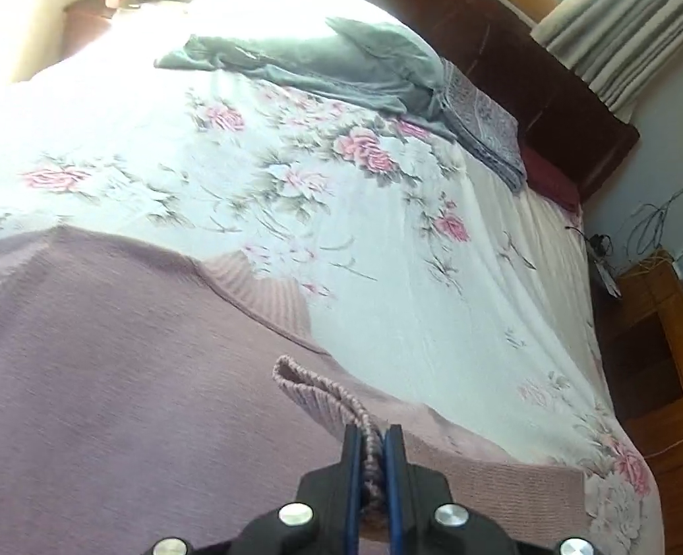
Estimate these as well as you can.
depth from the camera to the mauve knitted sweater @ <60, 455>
17.8 cm
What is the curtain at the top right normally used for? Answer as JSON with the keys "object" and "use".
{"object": "curtain", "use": "covering a window to block light and give privacy"}
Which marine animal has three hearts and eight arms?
The octopus
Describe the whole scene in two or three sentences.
A gripper is holding part of a pinkish knitted sweater that is spread out on a bed. The bed has a white cover with pink flowers, with green and patterned bedding near a dark headboard. Bright light falls across the far side, and a wooden nightstand with loose cables stands on the right.
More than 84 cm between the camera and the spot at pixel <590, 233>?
yes
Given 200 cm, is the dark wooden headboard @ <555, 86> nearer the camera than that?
yes
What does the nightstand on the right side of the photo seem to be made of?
It seems to be made of brown wood.
